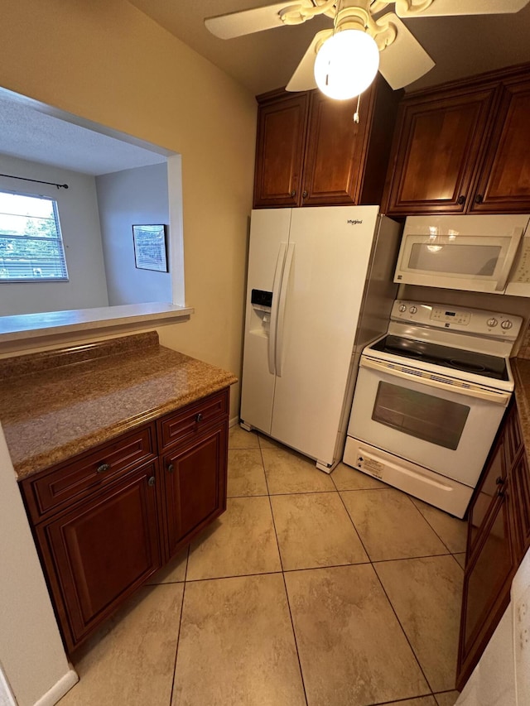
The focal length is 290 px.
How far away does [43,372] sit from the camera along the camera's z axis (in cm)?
129

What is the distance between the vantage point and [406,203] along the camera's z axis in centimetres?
177

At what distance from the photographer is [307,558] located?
153 centimetres

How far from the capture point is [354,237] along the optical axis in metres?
1.62

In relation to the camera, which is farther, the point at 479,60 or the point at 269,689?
the point at 479,60

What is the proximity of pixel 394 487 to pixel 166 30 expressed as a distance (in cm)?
288

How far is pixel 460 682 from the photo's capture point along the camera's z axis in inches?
41.4

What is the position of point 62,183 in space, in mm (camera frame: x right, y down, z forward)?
(-2681, -2248, 3859)

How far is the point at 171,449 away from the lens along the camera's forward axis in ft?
3.89

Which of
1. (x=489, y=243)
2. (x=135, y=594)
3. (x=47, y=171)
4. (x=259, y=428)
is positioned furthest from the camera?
(x=47, y=171)

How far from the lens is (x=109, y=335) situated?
1.51 m

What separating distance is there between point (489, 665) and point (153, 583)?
4.23 ft

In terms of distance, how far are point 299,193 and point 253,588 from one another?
7.18 ft

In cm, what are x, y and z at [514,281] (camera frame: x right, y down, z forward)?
(136, -39, 159)

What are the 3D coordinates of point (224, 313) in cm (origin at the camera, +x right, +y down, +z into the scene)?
(-30, -30, 218)

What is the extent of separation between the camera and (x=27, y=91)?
1058 millimetres

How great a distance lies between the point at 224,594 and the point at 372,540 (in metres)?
0.85

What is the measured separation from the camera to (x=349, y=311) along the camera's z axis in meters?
1.73

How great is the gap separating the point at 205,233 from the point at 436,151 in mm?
1425

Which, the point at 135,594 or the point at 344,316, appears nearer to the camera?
the point at 135,594

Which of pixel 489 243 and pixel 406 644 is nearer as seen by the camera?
pixel 406 644

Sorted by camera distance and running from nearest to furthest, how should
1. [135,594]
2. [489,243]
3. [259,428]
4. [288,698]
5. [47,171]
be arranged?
[288,698], [135,594], [489,243], [259,428], [47,171]

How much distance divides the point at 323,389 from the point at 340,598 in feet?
3.57
